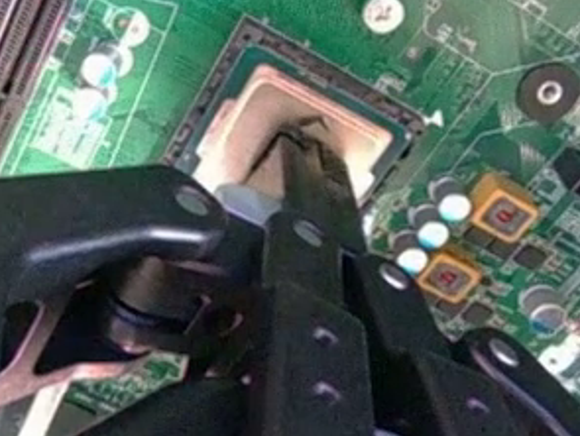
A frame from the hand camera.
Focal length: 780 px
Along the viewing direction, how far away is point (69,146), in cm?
16.0
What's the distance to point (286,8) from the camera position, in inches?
5.8
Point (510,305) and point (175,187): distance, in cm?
10.0
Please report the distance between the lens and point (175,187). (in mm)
112
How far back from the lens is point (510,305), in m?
0.182
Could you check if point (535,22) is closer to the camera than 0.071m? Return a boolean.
False
